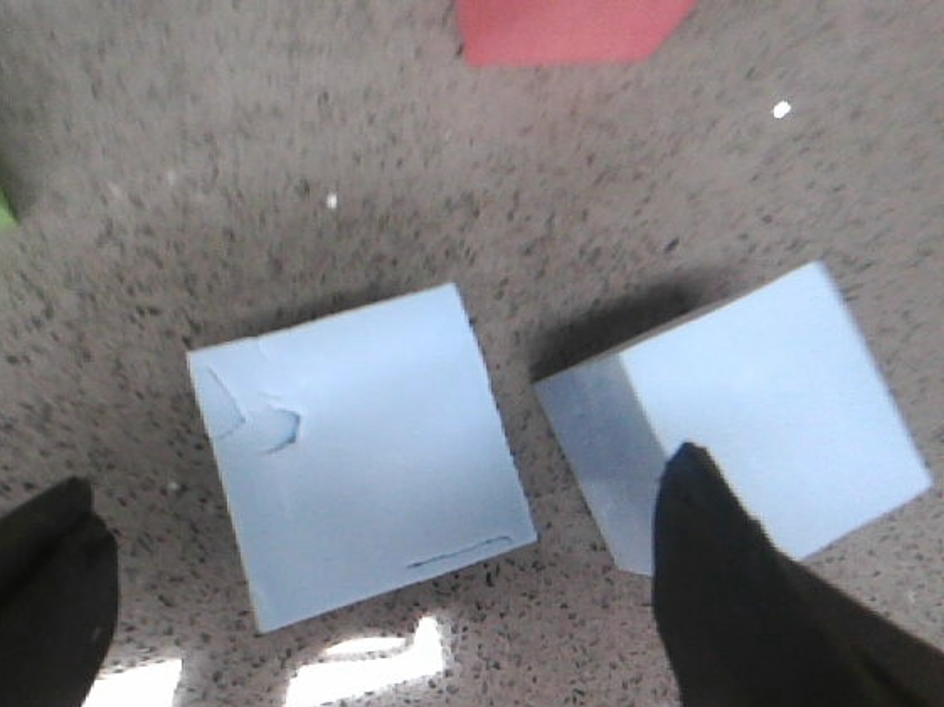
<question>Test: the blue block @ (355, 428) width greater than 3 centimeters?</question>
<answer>Yes</answer>
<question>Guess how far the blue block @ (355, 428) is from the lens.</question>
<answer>About 17.4 centimeters</answer>
